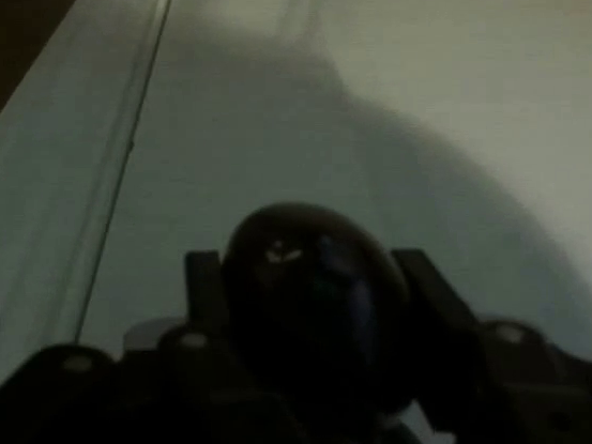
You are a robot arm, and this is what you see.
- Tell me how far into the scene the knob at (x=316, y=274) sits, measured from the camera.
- About 151mm
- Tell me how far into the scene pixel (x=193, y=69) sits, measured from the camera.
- About 465mm
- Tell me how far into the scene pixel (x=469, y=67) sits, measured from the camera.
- About 502mm
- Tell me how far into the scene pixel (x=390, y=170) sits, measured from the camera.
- About 370mm
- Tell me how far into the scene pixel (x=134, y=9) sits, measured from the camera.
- About 563mm
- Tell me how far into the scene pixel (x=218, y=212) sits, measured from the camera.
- About 322mm
